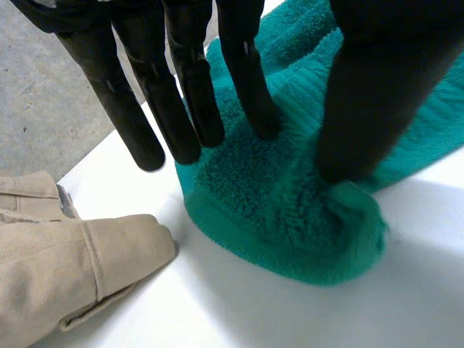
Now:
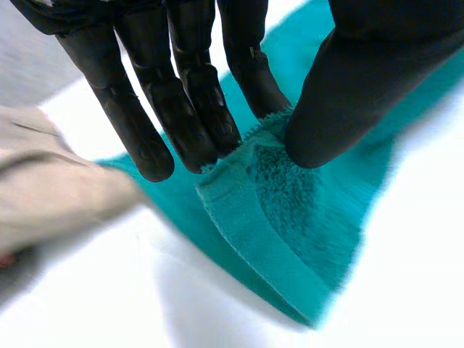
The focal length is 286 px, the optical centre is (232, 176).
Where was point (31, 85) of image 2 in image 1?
[51, 156]
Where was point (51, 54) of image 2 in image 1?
[66, 118]
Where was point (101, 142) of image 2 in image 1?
[109, 194]
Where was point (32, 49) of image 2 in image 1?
[46, 118]
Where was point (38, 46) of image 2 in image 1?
[52, 113]
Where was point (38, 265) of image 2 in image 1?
out of view
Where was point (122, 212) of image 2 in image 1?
[115, 300]
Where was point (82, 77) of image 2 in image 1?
[103, 137]
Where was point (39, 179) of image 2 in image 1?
out of view
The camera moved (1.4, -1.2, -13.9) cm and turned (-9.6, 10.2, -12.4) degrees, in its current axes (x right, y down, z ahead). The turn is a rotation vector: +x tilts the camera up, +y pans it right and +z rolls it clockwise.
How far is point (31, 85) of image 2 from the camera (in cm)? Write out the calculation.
Same point in image 1: (51, 156)
Lens distortion: small
Without the rotation = (51, 156) rotated by (9.6, -10.2, 12.4) degrees = (-24, 48)
Shift in x = -24 - 31 = -55 px
Pixels from centre = -24 - 232 = -256 px
Depth = (focal length × move right - pixels from centre × move ahead) / shift = (286 × 1.4 - (-256) × (-13.9)) / (-55) = (400.4 - 3558.4) / (-55) = -3158 / (-55) = 57.4 cm
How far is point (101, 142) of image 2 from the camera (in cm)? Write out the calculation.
Same point in image 1: (109, 194)
Lens distortion: small
Without the rotation = (109, 194) rotated by (9.6, -10.2, 12.4) degrees = (46, 110)
Shift in x = 46 - 101 = -55 px
Pixels from centre = 46 - 232 = -186 px
Depth = (focal length × move right - pixels from centre × move ahead) / shift = (286 × 1.4 - (-186) × (-13.9)) / (-55) = (400.4 - 2585.4) / (-55) = -2185 / (-55) = 39.7 cm
